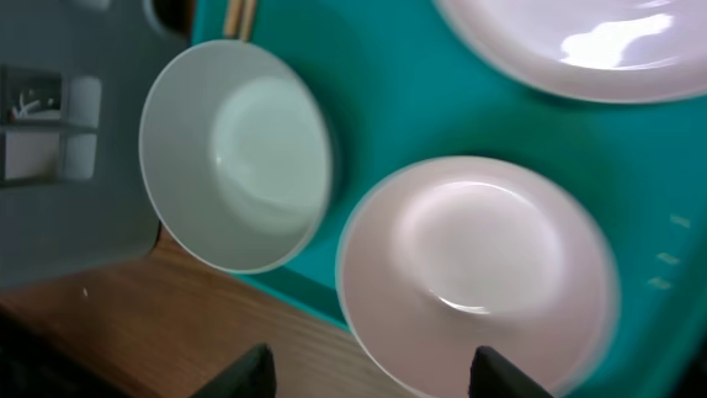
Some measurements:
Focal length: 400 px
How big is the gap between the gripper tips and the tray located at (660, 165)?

17.3 cm.

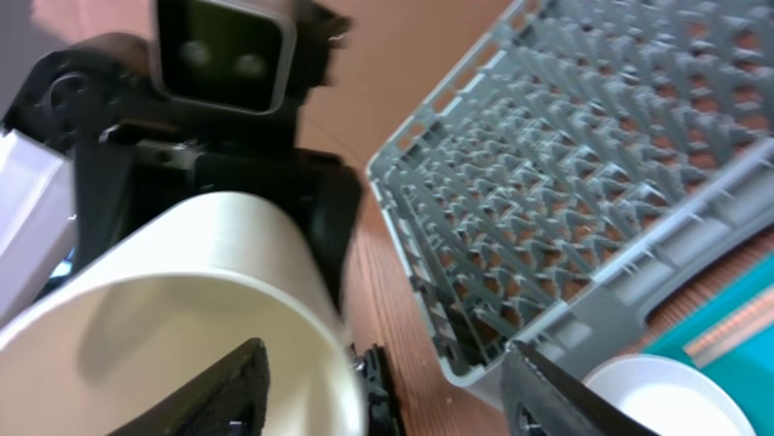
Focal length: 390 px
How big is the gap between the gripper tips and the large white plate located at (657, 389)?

34.9 cm.

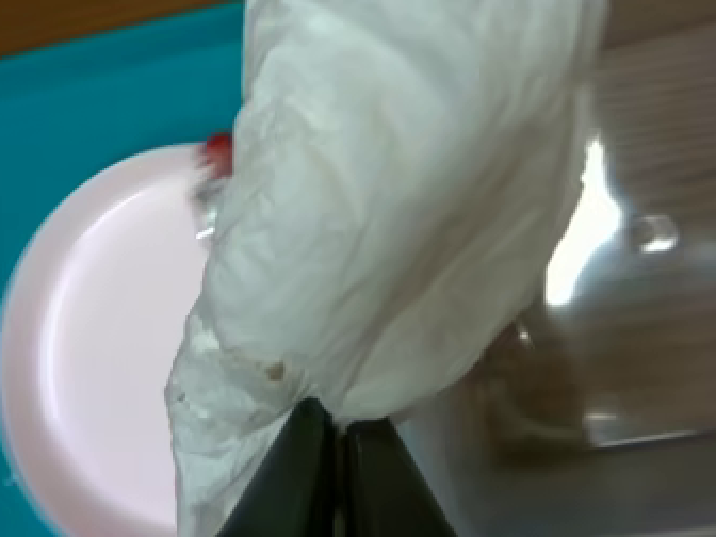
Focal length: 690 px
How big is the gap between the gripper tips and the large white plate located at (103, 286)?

25.9 cm.

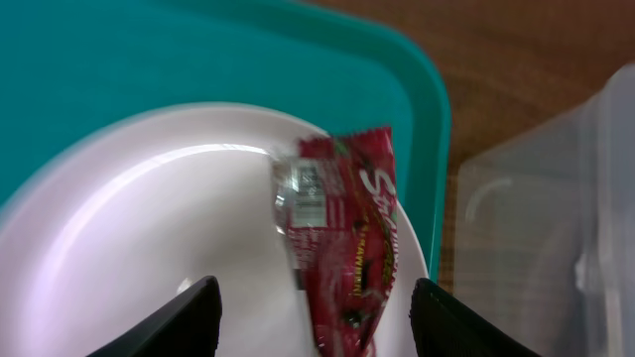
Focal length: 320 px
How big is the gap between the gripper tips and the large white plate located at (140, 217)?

9.9 cm.

